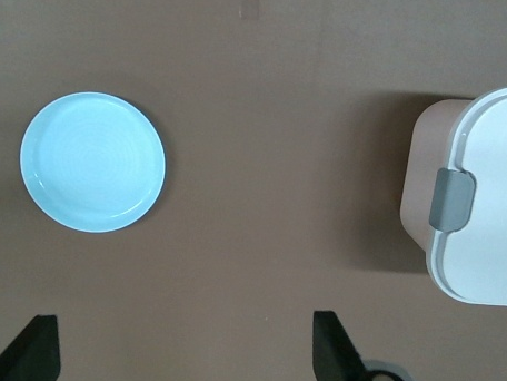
**Question:** Were the photo reflected across its vertical midline, where would the blue plate at (95, 163) end up, right or left?
A: left
B: right
**Answer:** B

**Question:** Which way should the camera pan to push the box at (497, 198) further from the centre of the view, right or left?
A: right
B: left
**Answer:** B

**Question:** If you ran np.fliplr on the photo, which side would the blue plate at (95, 163) appear on, right or left?
A: left
B: right
**Answer:** B

